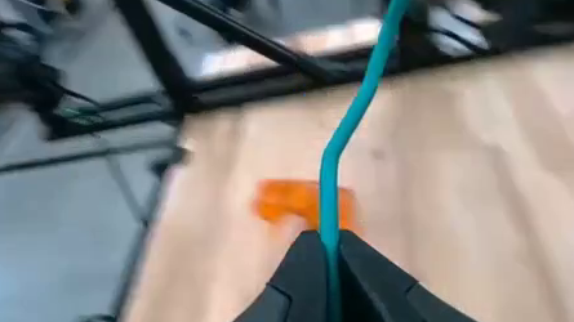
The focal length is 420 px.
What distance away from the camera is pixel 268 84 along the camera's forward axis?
2.148 ft

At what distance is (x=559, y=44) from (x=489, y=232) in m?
0.331

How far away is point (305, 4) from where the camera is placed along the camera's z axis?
2.683m

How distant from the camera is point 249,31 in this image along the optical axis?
58.7 cm

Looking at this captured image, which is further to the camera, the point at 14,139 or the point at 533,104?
the point at 14,139

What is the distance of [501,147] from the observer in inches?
18.44

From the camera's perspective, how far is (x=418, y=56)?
0.589 meters

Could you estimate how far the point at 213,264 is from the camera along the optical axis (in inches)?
17.86

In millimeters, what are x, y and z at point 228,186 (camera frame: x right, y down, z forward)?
(-75, 33, 539)

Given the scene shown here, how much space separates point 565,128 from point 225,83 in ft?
1.568

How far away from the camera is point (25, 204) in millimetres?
1935

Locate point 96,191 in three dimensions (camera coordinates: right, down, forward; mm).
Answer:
(-865, 138, 1871)

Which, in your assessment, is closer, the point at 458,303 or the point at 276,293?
the point at 276,293

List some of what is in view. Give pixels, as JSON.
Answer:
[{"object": "thin teal cord", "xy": [370, 74]}]

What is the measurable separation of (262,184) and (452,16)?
369 millimetres

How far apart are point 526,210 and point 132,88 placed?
2438 mm

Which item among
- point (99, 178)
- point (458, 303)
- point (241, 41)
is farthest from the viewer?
point (99, 178)

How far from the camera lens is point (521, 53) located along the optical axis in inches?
22.68
